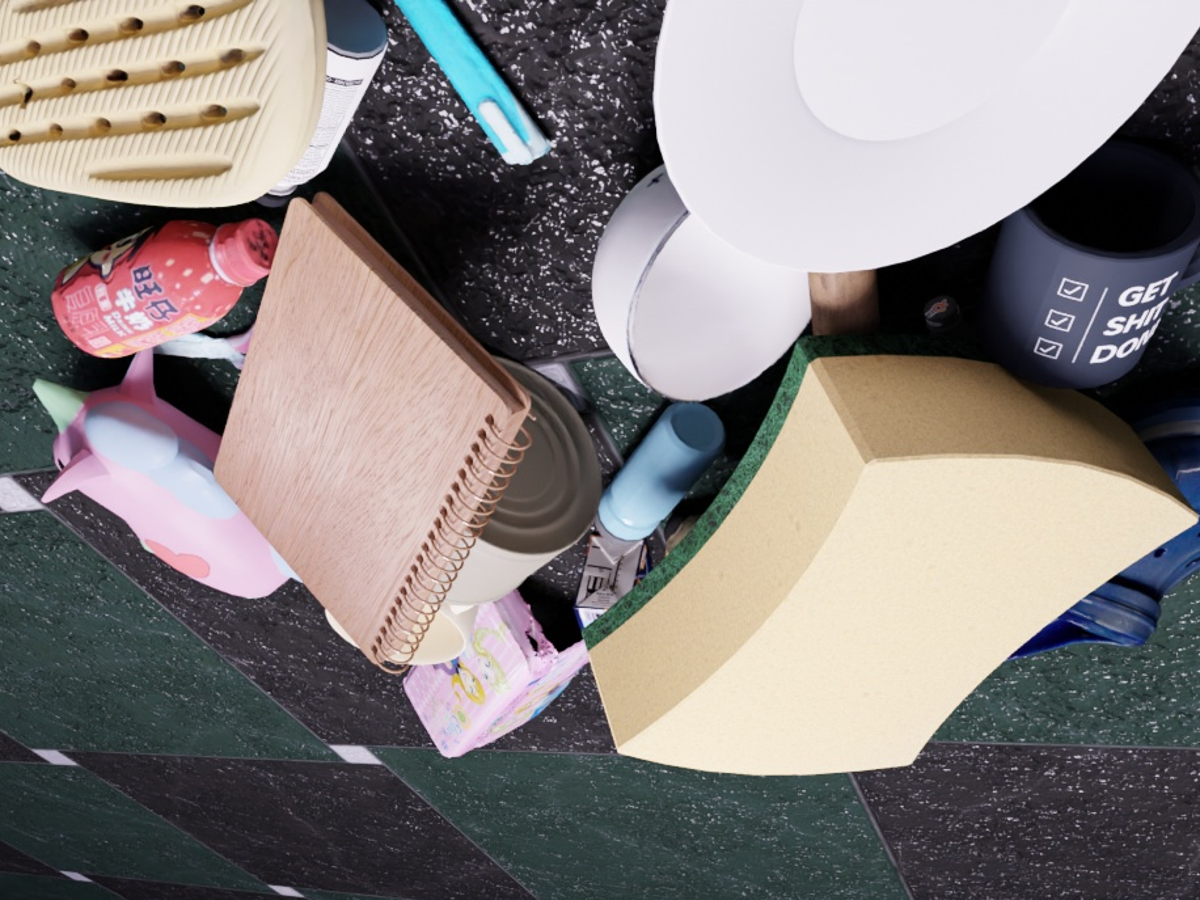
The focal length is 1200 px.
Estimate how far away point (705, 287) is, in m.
0.51
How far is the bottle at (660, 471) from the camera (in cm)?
72.5
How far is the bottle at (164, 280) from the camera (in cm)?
65.2
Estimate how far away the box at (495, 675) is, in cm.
97.9
